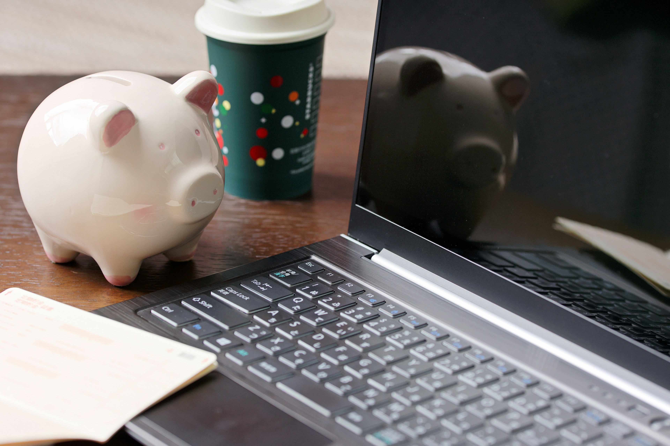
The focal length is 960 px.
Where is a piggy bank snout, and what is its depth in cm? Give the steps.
Position in the image: (196, 194)
Endpoints: (177, 220), (216, 170)
Apparent span = sqrt((216 - 177)^2 + (220 - 170)^2) = 63 px
True span ≈ 3.3 cm
Distance from the camera = focal length * true span / apparent span = 960 * 3.3 / 63 = 50.3 cm
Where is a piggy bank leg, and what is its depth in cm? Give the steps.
Position in the image: (118, 269)
Endpoints: (93, 258), (137, 273)
Apparent span = sqrt((137 - 93)^2 + (273 - 258)^2) = 46 px
True span ≈ 2.5 cm
Distance from the camera = focal length * true span / apparent span = 960 * 2.5 / 46 = 52.2 cm
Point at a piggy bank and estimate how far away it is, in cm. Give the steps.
Position in the image: (122, 169)
Endpoints: (41, 241), (216, 87)
Apparent span = sqrt((216 - 41)^2 + (241 - 87)^2) = 233 px
True span ≈ 11.9 cm
Distance from the camera = focal length * true span / apparent span = 960 * 11.9 / 233 = 49.0 cm
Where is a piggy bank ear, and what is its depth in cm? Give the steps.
Position in the image: (110, 123)
Endpoints: (96, 144), (124, 103)
Apparent span = sqrt((124 - 96)^2 + (144 - 103)^2) = 50 px
True span ≈ 2.4 cm
Distance from the camera = focal length * true span / apparent span = 960 * 2.4 / 50 = 46.1 cm
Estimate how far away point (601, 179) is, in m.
0.441
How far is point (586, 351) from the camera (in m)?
0.458
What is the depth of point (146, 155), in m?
0.481
